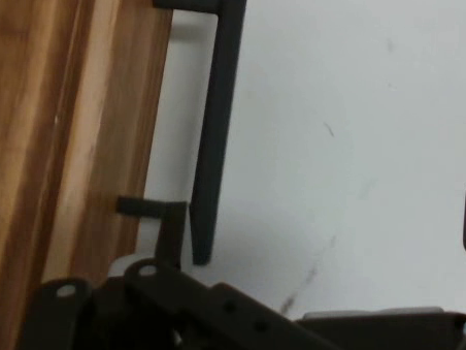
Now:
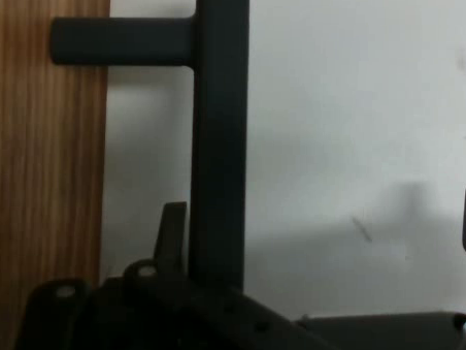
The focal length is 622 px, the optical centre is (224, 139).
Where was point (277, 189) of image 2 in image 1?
[276, 100]
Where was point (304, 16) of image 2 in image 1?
[301, 10]
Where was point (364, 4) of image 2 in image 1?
[333, 7]
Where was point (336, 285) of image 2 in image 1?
[302, 152]
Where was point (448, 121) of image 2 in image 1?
[372, 71]
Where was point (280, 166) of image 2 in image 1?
[279, 88]
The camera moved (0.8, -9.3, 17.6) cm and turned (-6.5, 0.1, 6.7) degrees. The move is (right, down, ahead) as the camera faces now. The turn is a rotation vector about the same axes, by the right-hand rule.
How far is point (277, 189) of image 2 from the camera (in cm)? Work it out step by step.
In image 1: (276, 100)
Lens distortion: small
Without the rotation = (276, 100) rotated by (6.5, -0.1, -6.7) degrees = (267, 23)
Parallax in y = 23 - 189 = -166 px
Pixels from centre = 23 - 139 = -116 px
Depth = (focal length · move down - pixels from centre · move ahead) / parallax = (622 · (-9.3) - (-116) · 17.6) / (-166) = (-5784.6 - (-2041.6)) / (-166) = -3743 / (-166) = 22.5 cm
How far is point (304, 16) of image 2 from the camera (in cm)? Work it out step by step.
In image 1: (301, 10)
Lens distortion: small
Without the rotation = (301, 10) rotated by (6.5, -0.1, -6.7) degrees = (282, -74)
Parallax in y = -74 - 16 = -90 px
Pixels from centre = -74 - 139 = -213 px
Depth = (focal length · move down - pixels from centre · move ahead) / parallax = (622 · (-9.3) - (-213) · 17.6) / (-90) = (-5784.6 - (-3748.8)) / (-90) = -2035.8 / (-90) = 22.6 cm
